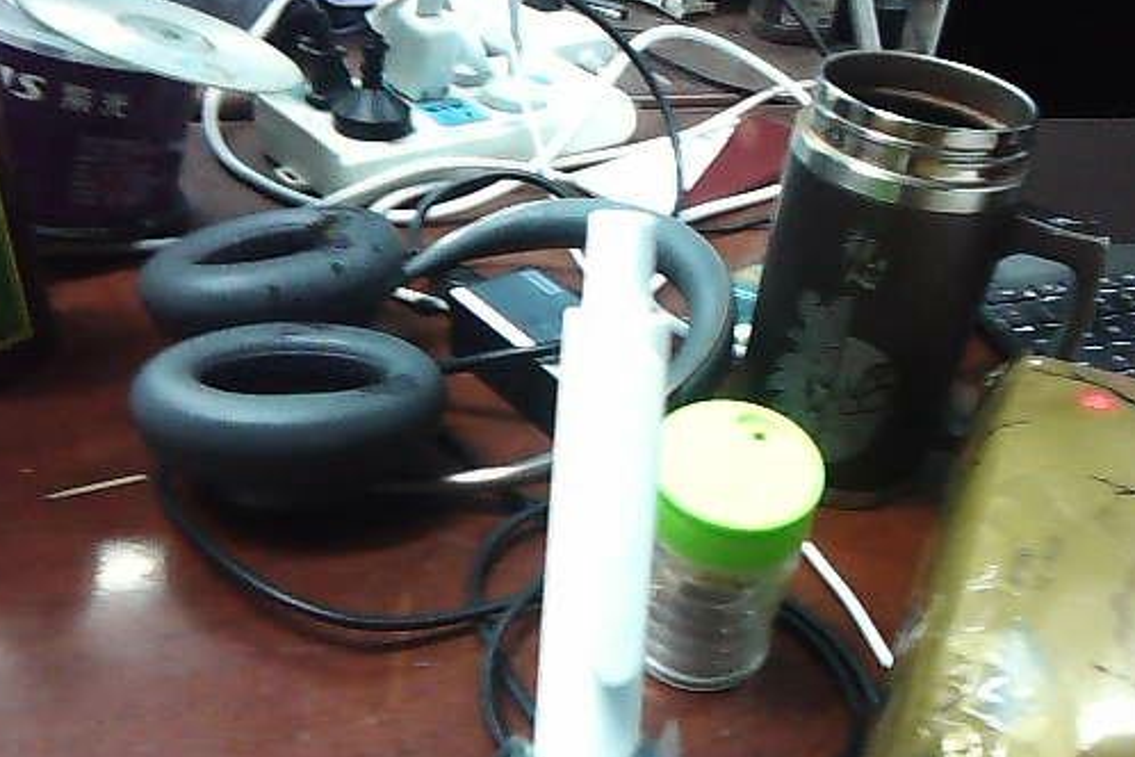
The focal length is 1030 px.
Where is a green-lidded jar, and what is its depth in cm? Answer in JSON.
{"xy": [725, 546], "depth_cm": 27.7}
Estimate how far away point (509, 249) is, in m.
0.47
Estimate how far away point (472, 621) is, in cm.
33.0
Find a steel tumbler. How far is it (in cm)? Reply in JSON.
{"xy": [896, 283], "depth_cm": 34.8}
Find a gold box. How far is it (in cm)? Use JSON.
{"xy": [1067, 625], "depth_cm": 23.7}
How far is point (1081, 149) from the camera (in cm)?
43.3
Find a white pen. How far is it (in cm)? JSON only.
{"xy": [600, 514], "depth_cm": 9.8}
